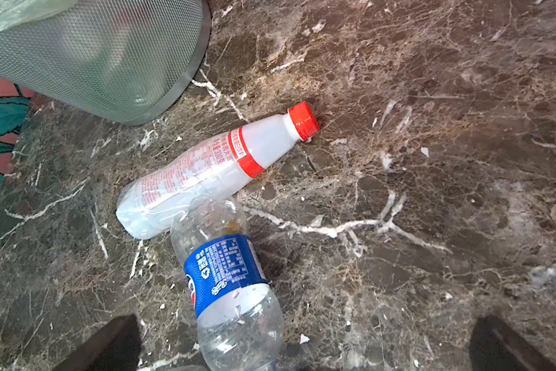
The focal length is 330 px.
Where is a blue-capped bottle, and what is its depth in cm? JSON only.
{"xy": [235, 301], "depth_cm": 23.4}
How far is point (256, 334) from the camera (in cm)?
22.9
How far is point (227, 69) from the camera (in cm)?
40.9
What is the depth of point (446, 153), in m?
0.251
